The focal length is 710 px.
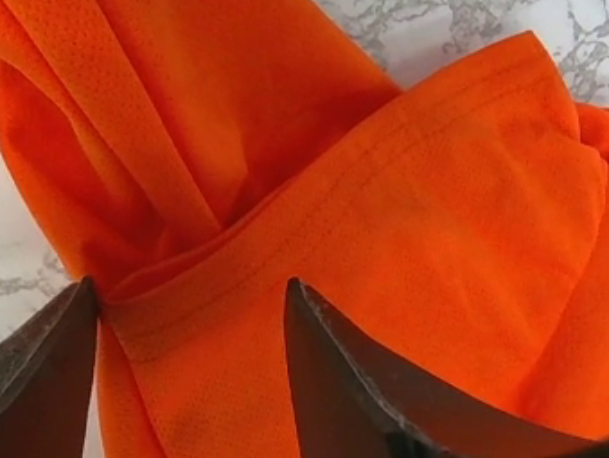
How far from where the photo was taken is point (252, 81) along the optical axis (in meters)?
0.166

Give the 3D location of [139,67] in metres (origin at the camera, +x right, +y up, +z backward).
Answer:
(-0.033, 0.032, -0.135)

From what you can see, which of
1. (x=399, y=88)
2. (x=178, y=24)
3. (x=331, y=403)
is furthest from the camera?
(x=399, y=88)

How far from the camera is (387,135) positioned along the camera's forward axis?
0.189 meters

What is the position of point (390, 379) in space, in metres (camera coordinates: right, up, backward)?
(0.011, -0.020, -0.097)

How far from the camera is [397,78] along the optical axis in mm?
213

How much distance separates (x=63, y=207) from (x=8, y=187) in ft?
0.076

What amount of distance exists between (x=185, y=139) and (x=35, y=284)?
0.058m

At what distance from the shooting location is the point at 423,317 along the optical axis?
19.9 centimetres

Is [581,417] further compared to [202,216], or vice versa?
[581,417]

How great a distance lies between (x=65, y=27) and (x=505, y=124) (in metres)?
0.135

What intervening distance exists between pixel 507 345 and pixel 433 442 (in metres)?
0.151

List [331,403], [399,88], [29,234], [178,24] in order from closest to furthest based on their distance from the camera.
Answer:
1. [331,403]
2. [178,24]
3. [29,234]
4. [399,88]

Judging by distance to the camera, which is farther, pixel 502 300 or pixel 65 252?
pixel 502 300

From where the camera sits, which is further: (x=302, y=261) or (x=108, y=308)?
(x=302, y=261)

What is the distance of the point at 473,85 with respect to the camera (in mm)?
203

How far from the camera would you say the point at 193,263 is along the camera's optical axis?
158mm

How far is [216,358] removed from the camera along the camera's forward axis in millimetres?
164

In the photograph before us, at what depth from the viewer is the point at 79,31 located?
0.394ft

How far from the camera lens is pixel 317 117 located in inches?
7.21

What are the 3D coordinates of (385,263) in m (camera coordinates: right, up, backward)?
(0.021, -0.009, -0.190)

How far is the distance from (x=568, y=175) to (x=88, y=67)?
0.151 metres

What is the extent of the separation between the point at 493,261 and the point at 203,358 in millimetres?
93
